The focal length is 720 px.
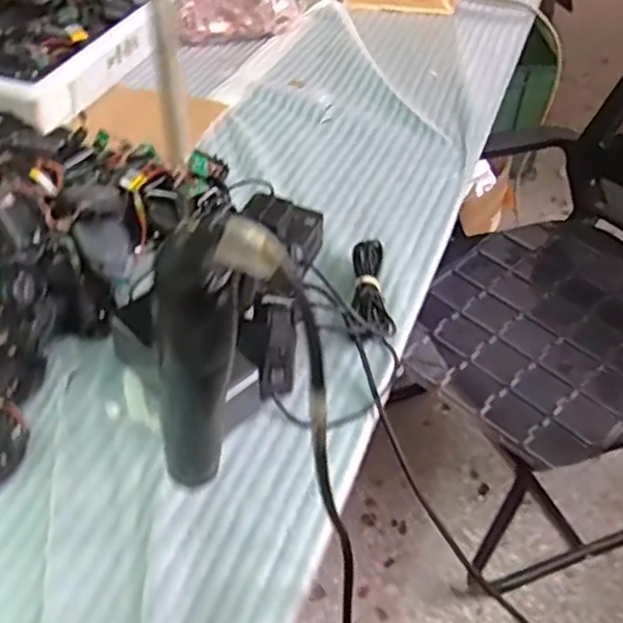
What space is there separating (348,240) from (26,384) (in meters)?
0.331

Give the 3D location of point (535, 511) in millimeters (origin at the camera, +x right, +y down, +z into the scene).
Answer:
(408, 363, 1321)

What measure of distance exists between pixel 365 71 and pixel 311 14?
211 mm

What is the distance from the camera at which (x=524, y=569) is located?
1.252 metres

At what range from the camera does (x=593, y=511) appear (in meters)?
1.334

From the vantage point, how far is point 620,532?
50.45 inches

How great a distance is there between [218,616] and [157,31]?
82.1 centimetres

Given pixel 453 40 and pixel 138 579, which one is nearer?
pixel 138 579

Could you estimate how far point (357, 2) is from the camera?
112.7cm

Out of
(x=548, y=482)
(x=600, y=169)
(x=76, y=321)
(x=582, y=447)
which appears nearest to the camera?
(x=76, y=321)

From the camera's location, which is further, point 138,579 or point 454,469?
point 454,469

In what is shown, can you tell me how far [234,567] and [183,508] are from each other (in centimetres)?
5.9

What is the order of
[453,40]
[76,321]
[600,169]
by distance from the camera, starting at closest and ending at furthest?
[76,321]
[453,40]
[600,169]

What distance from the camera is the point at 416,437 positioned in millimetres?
1435

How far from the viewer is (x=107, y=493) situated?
0.515 m

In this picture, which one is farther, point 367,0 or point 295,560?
point 367,0

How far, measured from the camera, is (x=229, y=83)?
36.82 inches

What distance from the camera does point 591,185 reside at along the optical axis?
48.56 inches

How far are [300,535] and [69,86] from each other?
595 mm

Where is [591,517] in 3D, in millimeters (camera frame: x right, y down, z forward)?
(512, 376, 1328)

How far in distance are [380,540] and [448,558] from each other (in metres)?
0.122

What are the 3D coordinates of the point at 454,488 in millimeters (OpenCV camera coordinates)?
(266, 329, 1350)

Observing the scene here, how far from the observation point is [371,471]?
1323 mm
